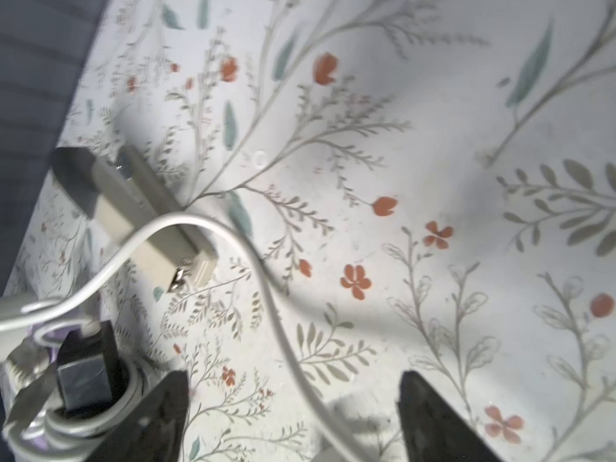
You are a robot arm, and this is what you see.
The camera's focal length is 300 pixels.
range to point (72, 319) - 0.229 meters
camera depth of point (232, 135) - 0.195 meters
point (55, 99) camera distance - 0.353 meters
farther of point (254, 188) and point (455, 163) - Point (254, 188)
